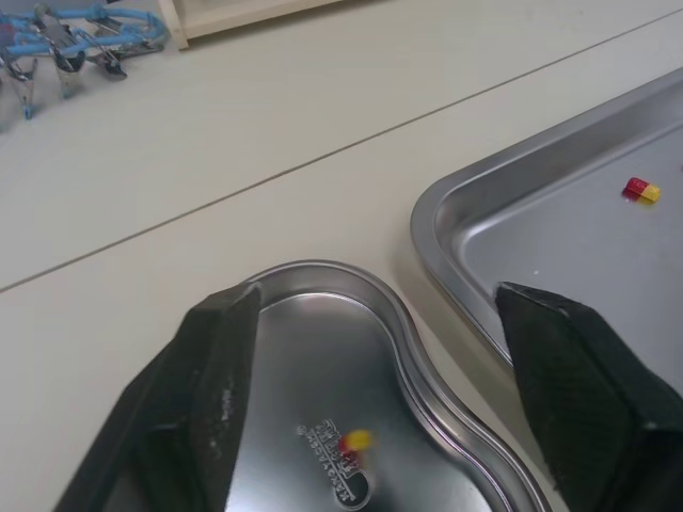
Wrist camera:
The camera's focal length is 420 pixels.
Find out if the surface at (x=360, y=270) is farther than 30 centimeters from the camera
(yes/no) no
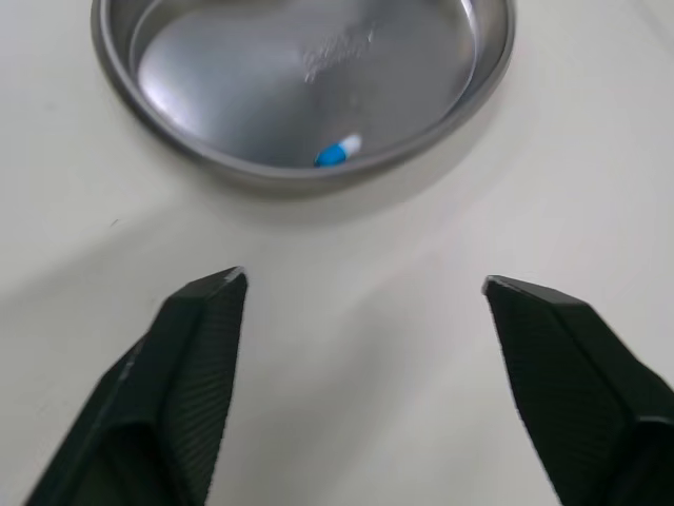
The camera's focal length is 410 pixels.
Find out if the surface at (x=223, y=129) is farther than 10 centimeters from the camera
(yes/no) yes
